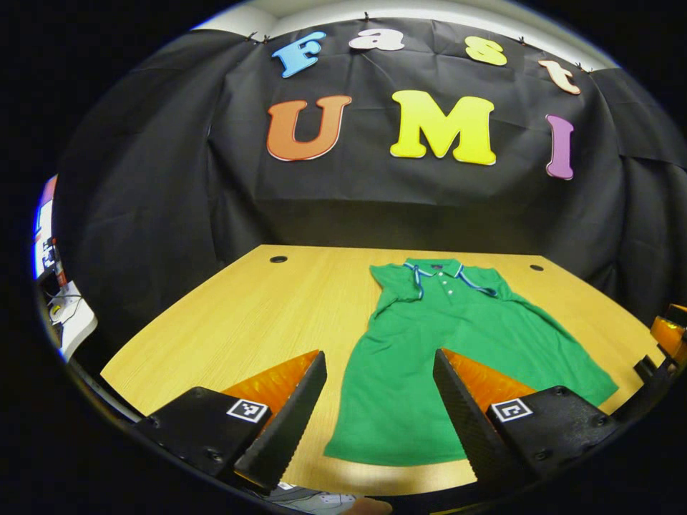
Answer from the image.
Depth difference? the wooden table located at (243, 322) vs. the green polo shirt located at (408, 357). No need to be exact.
around 9 centimeters
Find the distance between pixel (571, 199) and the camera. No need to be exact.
around 48 centimeters
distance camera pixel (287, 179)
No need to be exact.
around 72 centimeters
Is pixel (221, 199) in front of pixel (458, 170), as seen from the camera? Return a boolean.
false
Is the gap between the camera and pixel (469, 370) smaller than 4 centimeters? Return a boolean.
false
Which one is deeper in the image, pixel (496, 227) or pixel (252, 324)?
pixel (496, 227)
